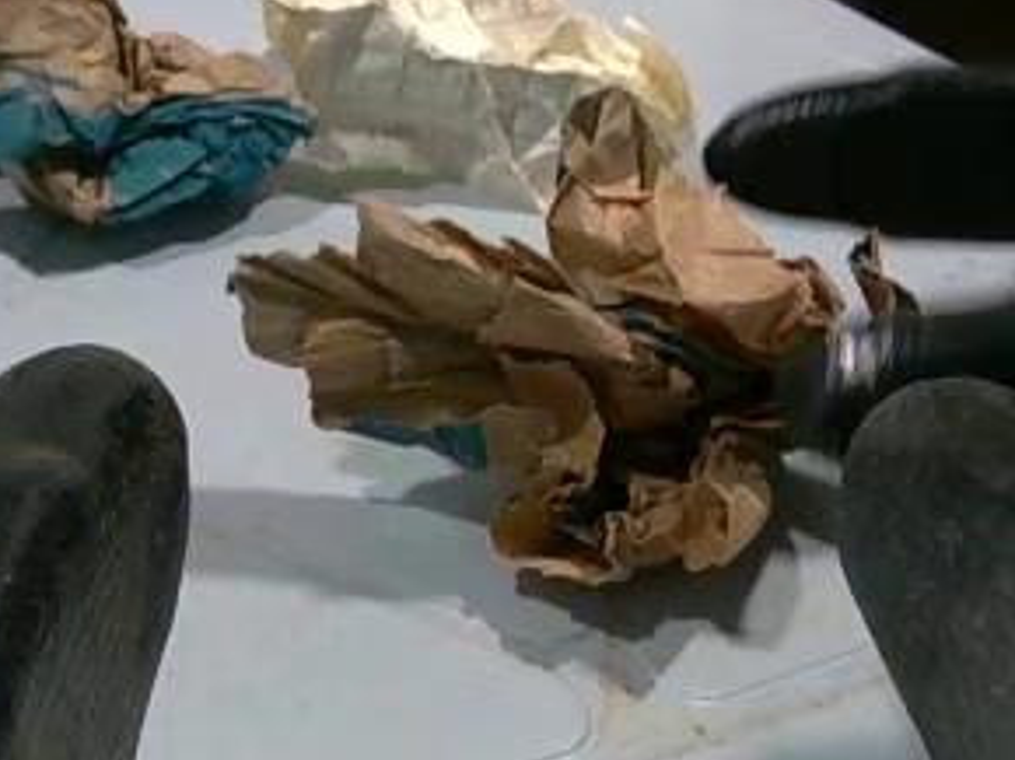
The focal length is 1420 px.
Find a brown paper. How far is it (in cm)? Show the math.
Location: (607, 358)
Endpoints: (430, 220), (765, 523)
Apparent size = √((765 − 430)² + (523 − 220)²) = 452 px
True size ≈ 6.4 cm
Distance = focal length × true size ÷ apparent size = 1420 × 6.4 ÷ 452 = 20.1 cm
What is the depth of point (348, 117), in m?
0.302
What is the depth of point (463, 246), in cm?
19.6
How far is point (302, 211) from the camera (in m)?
0.294
